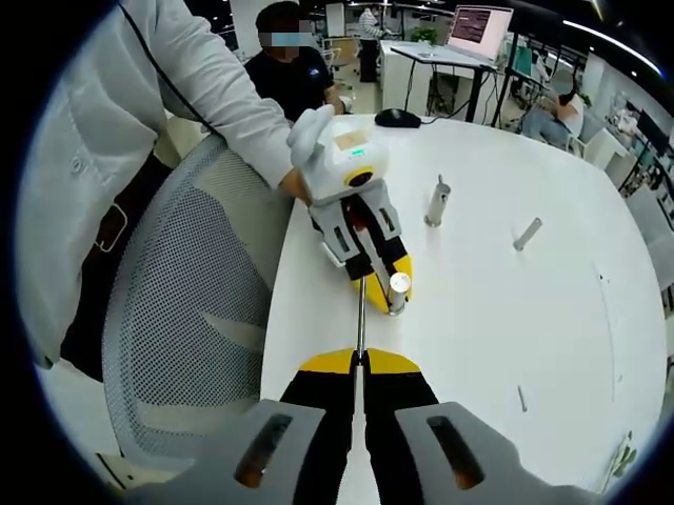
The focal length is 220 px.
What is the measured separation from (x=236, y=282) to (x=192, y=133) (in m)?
2.39

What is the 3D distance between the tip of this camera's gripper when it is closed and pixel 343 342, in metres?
0.11

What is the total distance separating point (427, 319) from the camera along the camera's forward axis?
0.23m

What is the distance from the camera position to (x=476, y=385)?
0.18 m

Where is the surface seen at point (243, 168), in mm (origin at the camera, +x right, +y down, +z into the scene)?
(-152, -121, 276)

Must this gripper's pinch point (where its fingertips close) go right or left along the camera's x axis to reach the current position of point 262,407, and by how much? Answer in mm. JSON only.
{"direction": "left", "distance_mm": 31}

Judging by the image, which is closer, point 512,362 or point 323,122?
point 323,122

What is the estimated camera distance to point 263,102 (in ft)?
0.76

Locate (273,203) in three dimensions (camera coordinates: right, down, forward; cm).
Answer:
(-11.9, -7.7, 32.4)

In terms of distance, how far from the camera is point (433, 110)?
192.2 cm

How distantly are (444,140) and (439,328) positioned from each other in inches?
15.92

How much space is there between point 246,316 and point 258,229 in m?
0.12

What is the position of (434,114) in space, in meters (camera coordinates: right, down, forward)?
(0.877, -1.464, 1.885)

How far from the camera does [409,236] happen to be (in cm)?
29.1

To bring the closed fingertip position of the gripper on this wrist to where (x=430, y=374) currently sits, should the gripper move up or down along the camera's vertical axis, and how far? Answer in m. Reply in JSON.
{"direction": "down", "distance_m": 0.065}

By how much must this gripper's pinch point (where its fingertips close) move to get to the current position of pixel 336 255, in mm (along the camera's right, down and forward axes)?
(-18, -60, 88)

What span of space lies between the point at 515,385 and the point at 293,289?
11.80 inches

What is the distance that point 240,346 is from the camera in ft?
0.78

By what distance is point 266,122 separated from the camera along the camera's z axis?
9.26 inches

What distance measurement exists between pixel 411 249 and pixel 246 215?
8.92 inches

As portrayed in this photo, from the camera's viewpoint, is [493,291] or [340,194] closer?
[340,194]

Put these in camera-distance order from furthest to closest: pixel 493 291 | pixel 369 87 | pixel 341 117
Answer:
1. pixel 369 87
2. pixel 341 117
3. pixel 493 291

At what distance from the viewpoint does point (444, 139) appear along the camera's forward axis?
0.42 metres

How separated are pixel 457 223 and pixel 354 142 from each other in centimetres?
21.2

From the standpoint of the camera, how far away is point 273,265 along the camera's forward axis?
323mm

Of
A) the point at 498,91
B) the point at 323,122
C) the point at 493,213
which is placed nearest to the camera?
the point at 323,122

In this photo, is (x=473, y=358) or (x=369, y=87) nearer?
(x=473, y=358)
